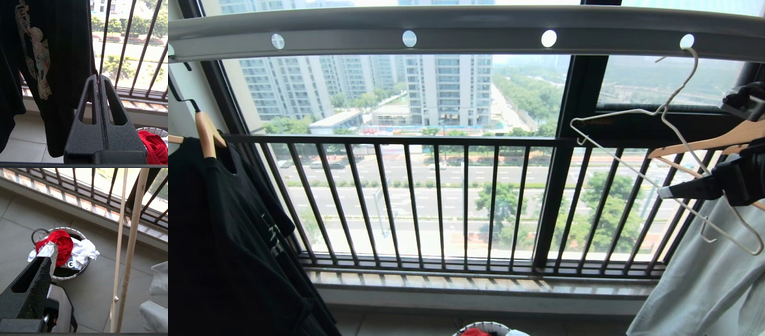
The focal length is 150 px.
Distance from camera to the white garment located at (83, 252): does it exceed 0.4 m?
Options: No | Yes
Yes
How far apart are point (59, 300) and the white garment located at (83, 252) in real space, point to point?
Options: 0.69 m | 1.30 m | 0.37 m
0.37 m
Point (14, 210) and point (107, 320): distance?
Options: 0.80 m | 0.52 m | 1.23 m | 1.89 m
1.23 m
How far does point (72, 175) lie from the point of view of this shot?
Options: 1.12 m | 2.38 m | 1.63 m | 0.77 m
1.12 m
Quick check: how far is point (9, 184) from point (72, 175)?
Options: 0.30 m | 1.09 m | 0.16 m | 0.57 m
0.57 m
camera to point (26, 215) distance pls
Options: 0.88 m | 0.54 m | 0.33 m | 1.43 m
1.43 m
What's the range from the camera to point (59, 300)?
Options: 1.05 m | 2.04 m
1.05 m
